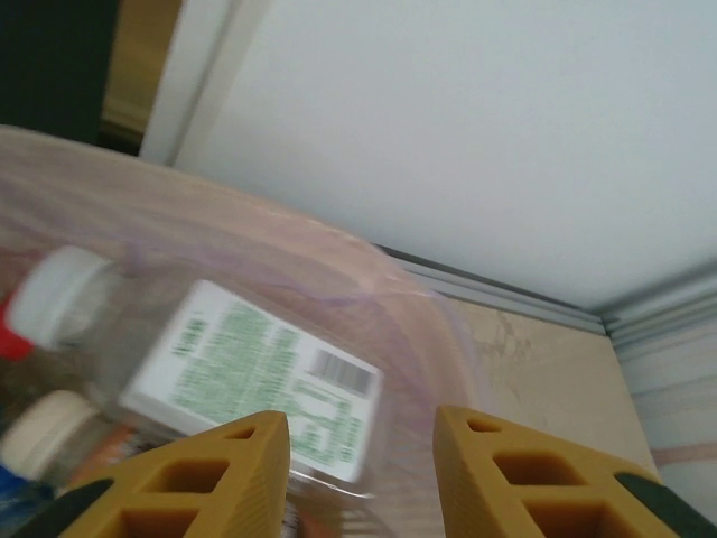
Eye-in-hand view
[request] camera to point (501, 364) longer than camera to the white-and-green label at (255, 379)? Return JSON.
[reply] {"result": true}
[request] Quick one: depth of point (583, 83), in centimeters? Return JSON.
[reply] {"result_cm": 46.6}
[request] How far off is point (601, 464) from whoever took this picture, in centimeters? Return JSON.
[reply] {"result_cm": 6.4}
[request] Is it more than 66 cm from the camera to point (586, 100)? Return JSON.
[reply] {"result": false}
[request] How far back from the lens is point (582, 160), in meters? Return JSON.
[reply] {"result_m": 0.572}
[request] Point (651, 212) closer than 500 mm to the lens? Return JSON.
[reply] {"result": false}
